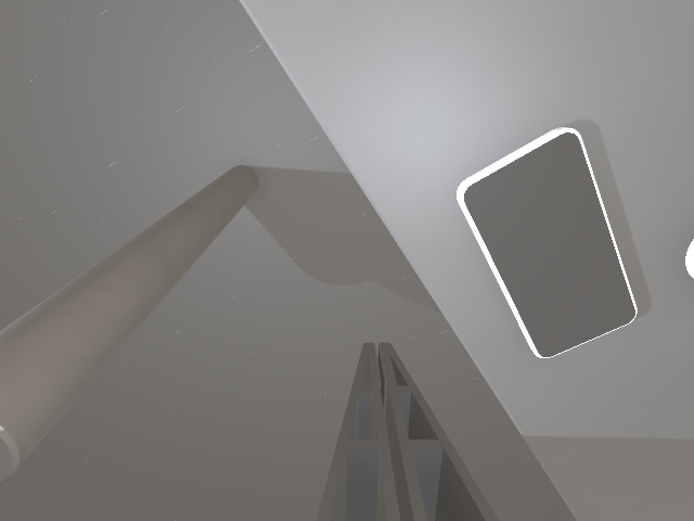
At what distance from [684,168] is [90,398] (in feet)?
5.709

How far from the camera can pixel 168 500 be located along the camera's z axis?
5.370 ft

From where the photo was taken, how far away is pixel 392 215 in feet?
0.709

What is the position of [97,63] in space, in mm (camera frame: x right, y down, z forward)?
(-621, -489, 913)

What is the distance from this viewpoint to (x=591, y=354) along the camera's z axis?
26.1 cm

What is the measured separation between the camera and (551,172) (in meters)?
0.198

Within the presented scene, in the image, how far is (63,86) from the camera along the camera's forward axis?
3.065 ft

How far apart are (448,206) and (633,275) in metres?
0.132

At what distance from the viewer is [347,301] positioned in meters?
1.208

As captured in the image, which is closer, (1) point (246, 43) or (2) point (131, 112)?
(1) point (246, 43)

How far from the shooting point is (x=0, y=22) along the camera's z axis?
2.872ft

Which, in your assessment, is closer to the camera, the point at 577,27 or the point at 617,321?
the point at 577,27

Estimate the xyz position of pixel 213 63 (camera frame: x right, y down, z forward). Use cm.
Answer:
(-33.3, -49.0, 91.5)

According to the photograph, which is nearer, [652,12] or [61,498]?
[652,12]

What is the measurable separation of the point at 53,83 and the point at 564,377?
124.0 cm

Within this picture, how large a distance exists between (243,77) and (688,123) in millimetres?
941

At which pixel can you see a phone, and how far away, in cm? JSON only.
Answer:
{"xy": [550, 242], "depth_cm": 21.5}

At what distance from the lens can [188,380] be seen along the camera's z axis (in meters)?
1.345
